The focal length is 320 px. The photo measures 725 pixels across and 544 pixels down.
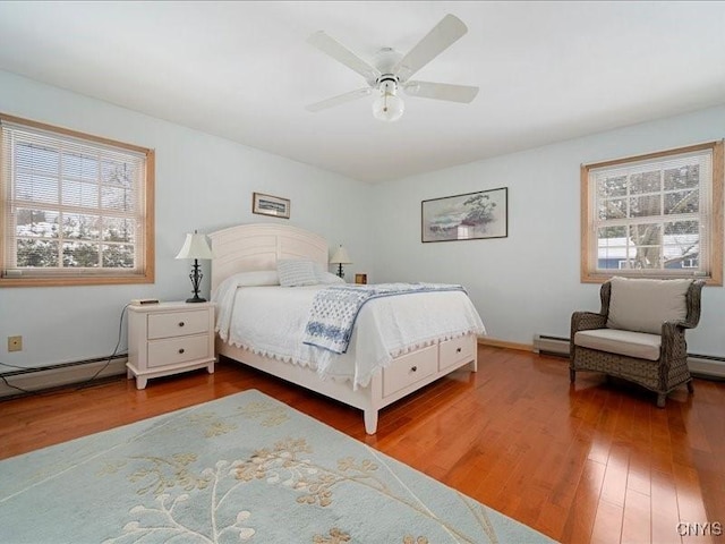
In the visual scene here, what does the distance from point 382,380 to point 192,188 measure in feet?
9.49

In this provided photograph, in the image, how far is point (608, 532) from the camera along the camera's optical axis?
1213mm

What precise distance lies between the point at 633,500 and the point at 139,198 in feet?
13.7

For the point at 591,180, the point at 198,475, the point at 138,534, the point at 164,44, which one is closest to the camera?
the point at 138,534

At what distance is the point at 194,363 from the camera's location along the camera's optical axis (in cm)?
293

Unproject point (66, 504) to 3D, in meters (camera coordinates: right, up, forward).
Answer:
(-1.22, -0.96, 1.32)

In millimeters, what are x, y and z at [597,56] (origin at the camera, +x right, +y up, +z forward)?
(1614, 1482, 2191)

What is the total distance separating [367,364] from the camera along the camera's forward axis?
75.7 inches

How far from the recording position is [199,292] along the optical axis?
3.51 m

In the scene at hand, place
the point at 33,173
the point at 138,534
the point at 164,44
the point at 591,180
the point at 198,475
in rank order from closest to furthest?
the point at 138,534
the point at 198,475
the point at 164,44
the point at 33,173
the point at 591,180

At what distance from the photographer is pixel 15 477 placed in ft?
4.87

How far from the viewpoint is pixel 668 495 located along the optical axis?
4.61ft

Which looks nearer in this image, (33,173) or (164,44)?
(164,44)

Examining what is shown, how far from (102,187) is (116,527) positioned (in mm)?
2878

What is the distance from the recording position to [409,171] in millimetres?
4914

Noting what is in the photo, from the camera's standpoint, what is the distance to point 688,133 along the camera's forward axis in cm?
305

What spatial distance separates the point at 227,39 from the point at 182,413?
2499 mm

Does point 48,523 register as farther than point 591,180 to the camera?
No

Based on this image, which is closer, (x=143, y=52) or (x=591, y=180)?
(x=143, y=52)

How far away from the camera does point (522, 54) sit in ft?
7.21

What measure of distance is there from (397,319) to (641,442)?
157cm

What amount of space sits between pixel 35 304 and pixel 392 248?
4.28m

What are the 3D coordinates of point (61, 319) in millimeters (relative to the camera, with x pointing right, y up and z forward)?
(-2533, -396, 2688)
